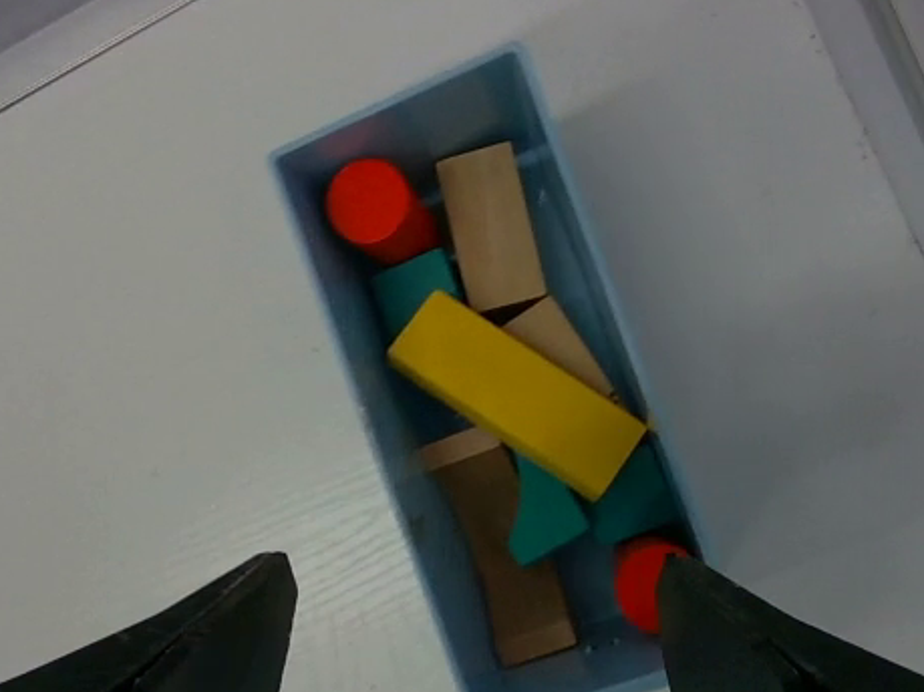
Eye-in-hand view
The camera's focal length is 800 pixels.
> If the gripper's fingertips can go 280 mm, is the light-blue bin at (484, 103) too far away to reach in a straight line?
No.
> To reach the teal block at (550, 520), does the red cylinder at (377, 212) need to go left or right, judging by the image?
Right.
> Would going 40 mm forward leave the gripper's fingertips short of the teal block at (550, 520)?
Yes.
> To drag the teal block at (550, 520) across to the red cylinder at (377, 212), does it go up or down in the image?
Up.
